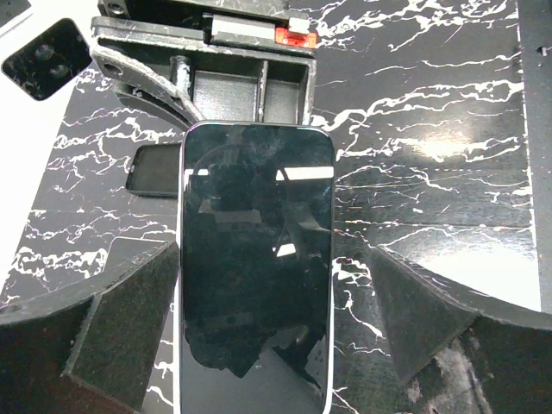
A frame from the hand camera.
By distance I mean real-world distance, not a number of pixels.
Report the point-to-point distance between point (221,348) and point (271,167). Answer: 8.4 cm.
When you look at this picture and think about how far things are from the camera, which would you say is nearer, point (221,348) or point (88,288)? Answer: Point (88,288).
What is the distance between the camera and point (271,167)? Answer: 15.1 cm.
